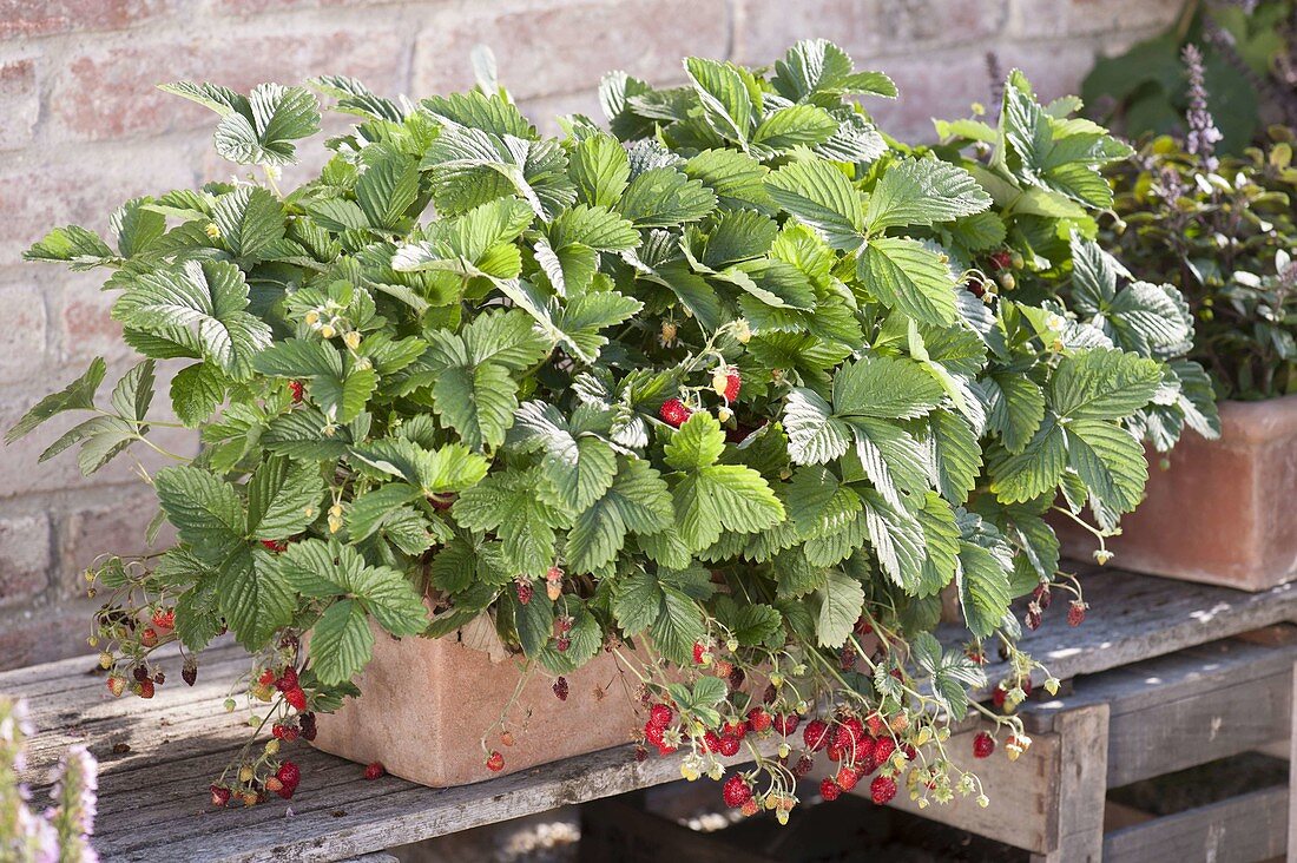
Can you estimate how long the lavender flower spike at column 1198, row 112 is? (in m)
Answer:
0.09 m
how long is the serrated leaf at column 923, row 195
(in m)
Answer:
0.06 m
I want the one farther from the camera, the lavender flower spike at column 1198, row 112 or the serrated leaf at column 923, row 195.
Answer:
the lavender flower spike
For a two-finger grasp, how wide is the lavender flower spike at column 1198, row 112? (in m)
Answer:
0.02 m
